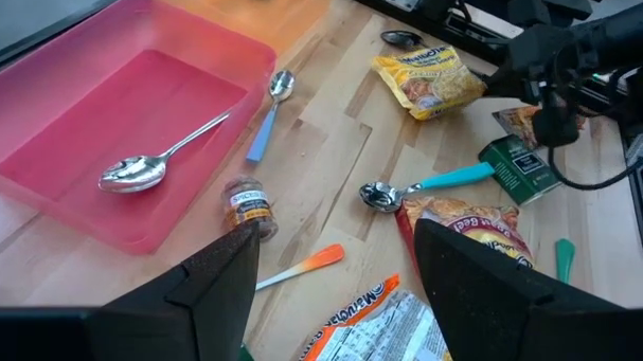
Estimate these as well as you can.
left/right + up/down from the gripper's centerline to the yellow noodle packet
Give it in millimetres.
I'd say 161 mm right and 9 mm up.
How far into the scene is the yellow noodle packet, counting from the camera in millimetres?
Looks like 462 mm.
